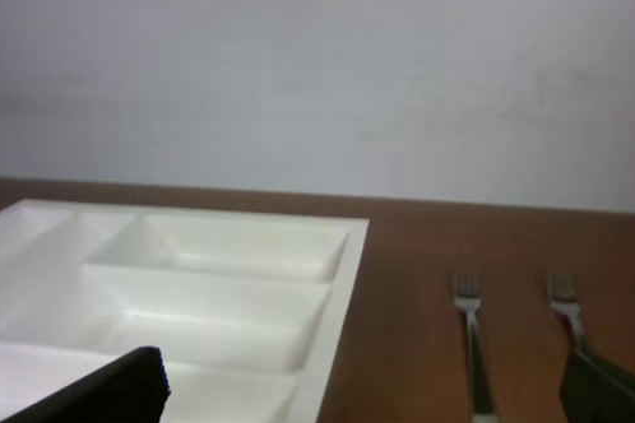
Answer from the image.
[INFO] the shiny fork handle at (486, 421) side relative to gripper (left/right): Right.
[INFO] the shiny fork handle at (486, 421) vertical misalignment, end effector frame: Down 7.1 in.
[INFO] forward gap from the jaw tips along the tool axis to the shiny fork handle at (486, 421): 5.2 in.
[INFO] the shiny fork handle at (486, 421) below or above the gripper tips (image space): Below.
